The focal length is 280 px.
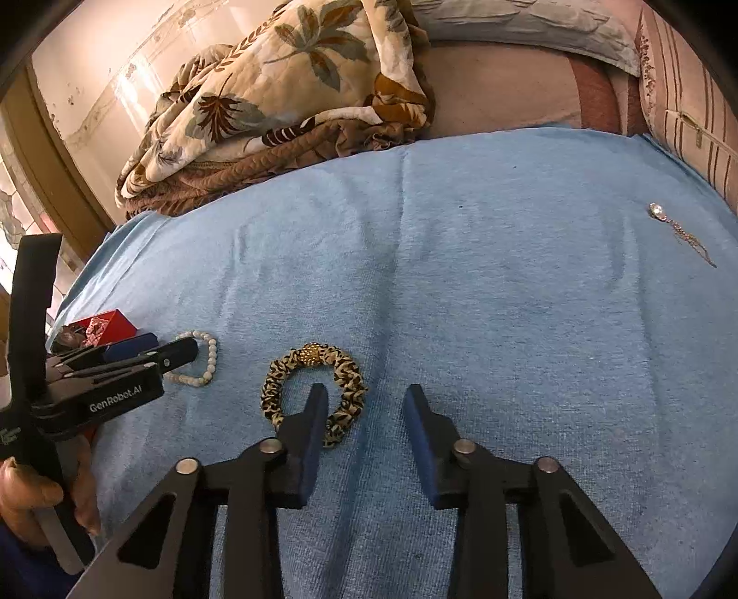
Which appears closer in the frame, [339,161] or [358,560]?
[358,560]

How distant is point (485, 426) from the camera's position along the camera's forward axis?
103 millimetres

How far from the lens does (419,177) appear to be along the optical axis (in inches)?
9.82

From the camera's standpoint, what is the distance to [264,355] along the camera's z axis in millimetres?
164

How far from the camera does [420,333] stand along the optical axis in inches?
5.60

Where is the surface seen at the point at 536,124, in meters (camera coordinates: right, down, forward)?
(0.260, -0.291, 0.291)

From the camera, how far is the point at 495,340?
0.415 ft

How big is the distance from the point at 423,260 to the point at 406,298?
1.31 inches

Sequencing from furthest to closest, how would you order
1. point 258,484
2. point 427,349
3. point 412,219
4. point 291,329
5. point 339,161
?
point 339,161 → point 412,219 → point 291,329 → point 427,349 → point 258,484

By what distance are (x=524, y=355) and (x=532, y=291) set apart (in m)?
0.041

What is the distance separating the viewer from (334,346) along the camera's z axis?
0.152 meters

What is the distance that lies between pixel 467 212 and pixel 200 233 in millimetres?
340

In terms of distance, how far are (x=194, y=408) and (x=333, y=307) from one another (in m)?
0.113

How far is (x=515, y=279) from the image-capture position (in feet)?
0.472

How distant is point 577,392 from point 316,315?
149 mm

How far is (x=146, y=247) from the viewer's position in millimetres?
409

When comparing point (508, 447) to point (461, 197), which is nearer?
point (508, 447)

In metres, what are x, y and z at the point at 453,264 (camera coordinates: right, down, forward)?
(0.055, -0.033, 0.165)

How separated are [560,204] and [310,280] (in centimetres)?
20.5

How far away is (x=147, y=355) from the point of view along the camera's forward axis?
0.139 metres

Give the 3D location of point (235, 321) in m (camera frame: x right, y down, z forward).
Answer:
(-0.093, 0.003, 0.192)

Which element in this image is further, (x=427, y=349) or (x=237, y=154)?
(x=237, y=154)

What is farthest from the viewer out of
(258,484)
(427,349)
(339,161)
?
(339,161)
